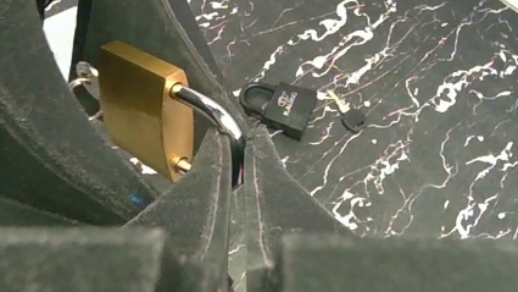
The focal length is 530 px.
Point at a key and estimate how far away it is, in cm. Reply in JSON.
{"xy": [354, 120], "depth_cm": 62.7}
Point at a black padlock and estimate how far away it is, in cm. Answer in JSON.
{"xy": [289, 106], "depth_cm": 60.8}
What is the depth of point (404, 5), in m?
0.715
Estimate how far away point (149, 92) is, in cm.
16.6
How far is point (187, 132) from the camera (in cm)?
17.3
